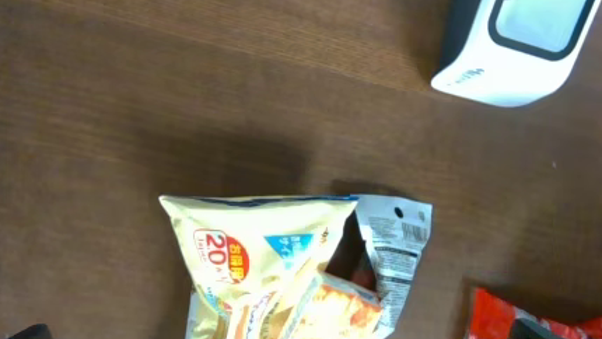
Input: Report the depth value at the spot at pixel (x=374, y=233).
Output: About 33.7 cm from the camera.
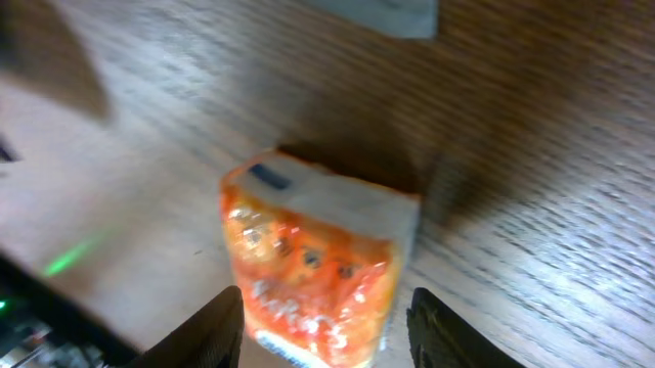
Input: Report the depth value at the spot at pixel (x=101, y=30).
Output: About 10.9 cm from the camera.
